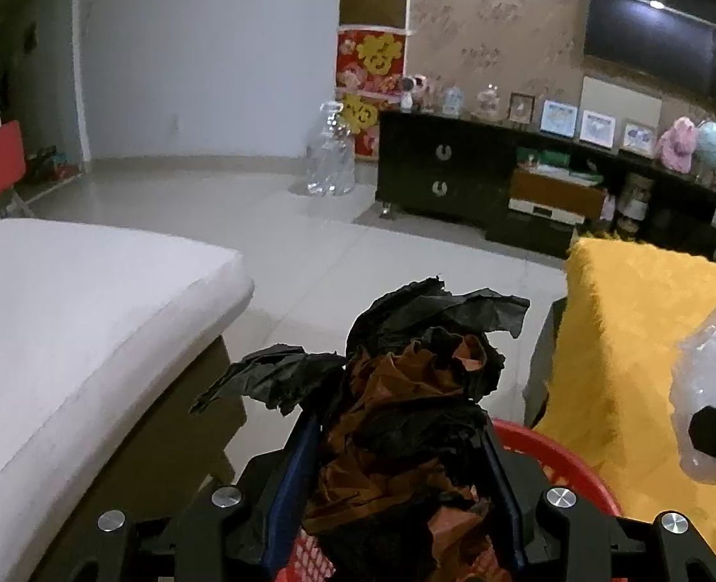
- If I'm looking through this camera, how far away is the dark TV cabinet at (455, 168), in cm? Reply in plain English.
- 137 centimetres from the camera.
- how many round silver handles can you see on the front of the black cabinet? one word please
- two
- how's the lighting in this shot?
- it's fairly dim indoor light, with the left side of the room looking darker.
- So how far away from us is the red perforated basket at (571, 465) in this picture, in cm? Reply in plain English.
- I'd say 22 centimetres.
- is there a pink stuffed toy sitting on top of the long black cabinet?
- yes, towards the right end
